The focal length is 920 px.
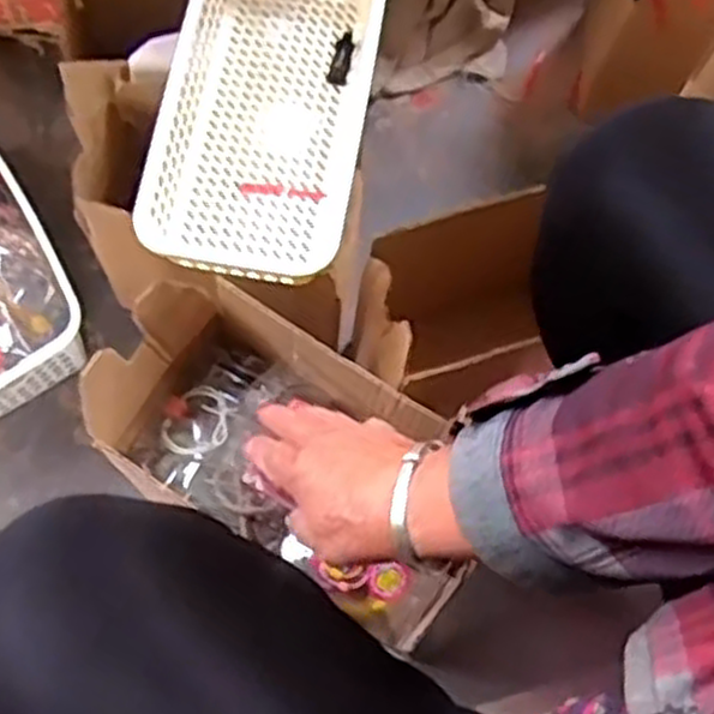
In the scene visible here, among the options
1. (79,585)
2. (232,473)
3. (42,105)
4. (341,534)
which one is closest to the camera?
(79,585)

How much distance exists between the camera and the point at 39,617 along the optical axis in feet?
1.010

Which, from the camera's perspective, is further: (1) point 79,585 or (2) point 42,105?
(2) point 42,105

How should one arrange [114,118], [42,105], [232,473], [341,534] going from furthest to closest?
[42,105], [114,118], [232,473], [341,534]

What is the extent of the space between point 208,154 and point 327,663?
1.293 feet

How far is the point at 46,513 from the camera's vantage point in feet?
1.101

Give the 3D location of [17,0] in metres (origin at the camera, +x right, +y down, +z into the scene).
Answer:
(-0.294, -0.308, 0.806)

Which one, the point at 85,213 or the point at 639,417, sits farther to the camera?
the point at 85,213

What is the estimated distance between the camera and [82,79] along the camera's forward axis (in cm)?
68.7

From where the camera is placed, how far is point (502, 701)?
27.87 inches

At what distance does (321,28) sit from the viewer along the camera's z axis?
2.267 feet

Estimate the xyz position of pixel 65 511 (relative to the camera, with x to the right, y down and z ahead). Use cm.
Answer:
(-10.8, 5.7, 33.8)

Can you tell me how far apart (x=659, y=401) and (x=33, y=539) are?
233 millimetres

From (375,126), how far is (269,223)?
0.300 metres

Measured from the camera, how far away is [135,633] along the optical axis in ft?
1.027

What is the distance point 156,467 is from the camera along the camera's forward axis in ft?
2.058

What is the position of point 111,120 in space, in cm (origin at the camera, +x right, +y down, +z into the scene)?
(-18.6, -17.8, 70.1)

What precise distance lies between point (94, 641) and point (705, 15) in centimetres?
64.5

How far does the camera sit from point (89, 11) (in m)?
0.746

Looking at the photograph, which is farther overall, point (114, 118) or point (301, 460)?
point (114, 118)

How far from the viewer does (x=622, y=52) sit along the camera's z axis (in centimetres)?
78.3

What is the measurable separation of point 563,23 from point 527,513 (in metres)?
0.686

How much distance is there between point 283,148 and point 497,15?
346mm
